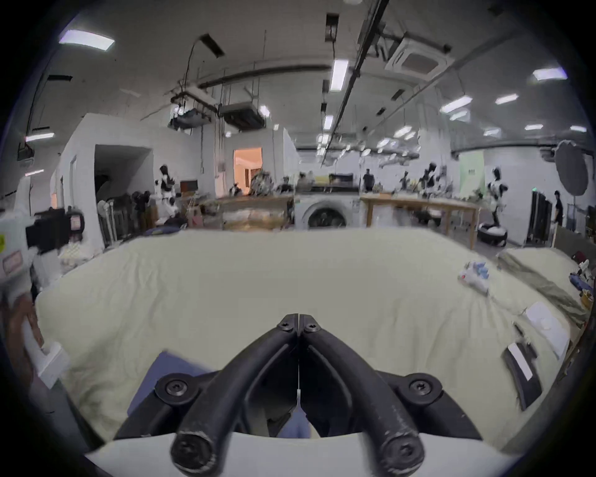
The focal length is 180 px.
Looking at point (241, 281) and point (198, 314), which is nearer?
point (198, 314)

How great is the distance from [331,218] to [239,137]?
20.410ft

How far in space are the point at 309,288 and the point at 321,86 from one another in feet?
26.800

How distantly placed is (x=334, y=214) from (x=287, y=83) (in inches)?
272.77

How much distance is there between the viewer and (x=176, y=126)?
431.1 centimetres

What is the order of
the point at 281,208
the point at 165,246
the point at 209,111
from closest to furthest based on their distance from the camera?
the point at 165,246 < the point at 281,208 < the point at 209,111

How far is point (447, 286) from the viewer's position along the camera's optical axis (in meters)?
0.391

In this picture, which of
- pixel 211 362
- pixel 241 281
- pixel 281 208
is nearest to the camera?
pixel 211 362

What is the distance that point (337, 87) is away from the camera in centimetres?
324.4

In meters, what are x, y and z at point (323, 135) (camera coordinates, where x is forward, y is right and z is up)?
(7.486, 1.219, 4.953)

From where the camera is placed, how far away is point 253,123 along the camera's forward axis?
5.166 meters

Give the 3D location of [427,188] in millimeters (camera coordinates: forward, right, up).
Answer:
(3414, 3142, 1208)

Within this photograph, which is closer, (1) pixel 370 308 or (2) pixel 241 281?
(1) pixel 370 308

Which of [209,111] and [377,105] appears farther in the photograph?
[377,105]

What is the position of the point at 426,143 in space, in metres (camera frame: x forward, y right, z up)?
(4.741, 4.742, 3.524)

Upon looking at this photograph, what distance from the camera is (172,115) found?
397.4 cm

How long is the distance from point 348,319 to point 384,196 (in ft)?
5.267

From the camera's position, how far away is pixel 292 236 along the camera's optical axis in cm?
94.2

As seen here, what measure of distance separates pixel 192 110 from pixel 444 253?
6448 millimetres

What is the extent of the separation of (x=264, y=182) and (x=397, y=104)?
9.051 metres

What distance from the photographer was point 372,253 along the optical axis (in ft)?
2.220

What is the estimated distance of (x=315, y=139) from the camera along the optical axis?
7631 mm

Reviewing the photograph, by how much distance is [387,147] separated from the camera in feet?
22.994
